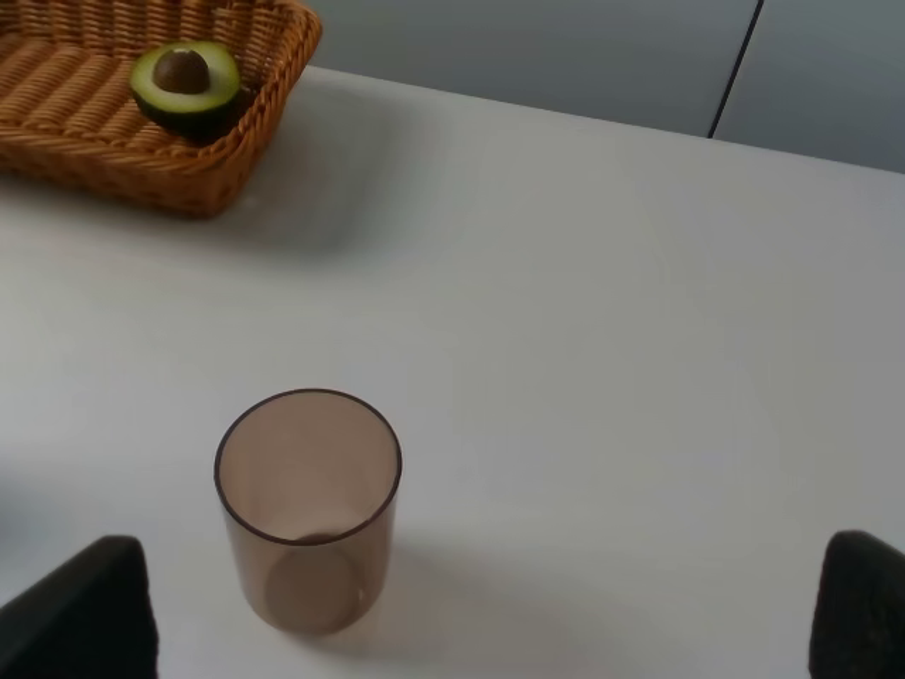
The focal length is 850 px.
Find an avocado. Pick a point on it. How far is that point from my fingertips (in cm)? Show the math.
Where the fingertips would meet: pixel (483, 564), depth ≈ 12.0 cm
Avocado: pixel (185, 82), depth ≈ 54.0 cm
Forward = object depth − fingertip depth = 54.0 − 12.0 = 42.0 cm
Right of the fingertips ≈ -17.1 cm
Down from the fingertips ≈ -19.5 cm
Straight-line distance = √(forward² + right² + down²) = √(42.0² + (-17.1)² + (-19.5)²) = 49.4 cm
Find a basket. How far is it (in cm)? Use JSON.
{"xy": [214, 177], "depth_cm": 48.8}
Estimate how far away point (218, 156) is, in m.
0.474
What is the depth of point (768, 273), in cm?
55.4
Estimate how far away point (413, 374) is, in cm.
47.1
